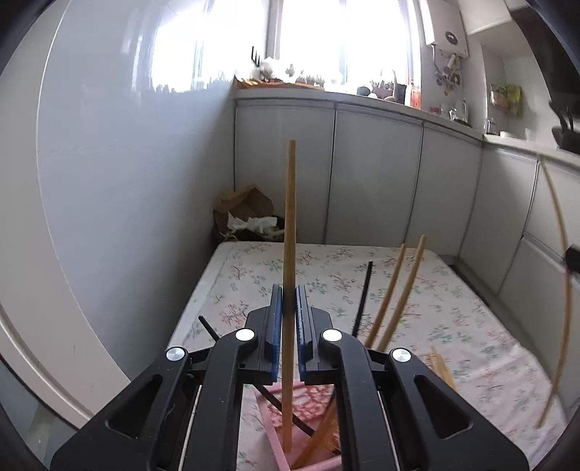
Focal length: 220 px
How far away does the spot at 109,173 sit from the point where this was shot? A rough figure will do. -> 24 centimetres
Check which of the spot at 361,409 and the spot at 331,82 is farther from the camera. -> the spot at 331,82
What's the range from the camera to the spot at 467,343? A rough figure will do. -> 26 centimetres
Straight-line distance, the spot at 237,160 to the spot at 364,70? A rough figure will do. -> 118 centimetres
